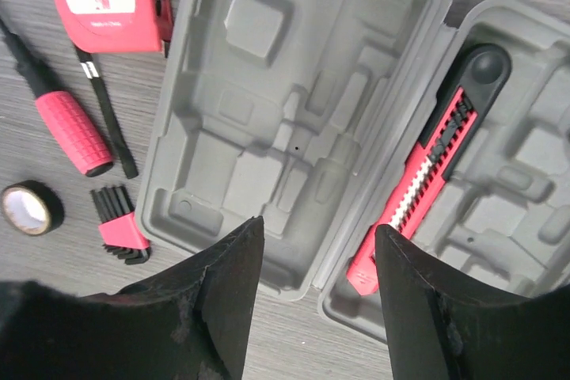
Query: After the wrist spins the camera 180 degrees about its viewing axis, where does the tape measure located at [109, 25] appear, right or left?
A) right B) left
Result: A
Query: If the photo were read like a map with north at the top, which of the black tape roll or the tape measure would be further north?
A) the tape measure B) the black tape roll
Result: A
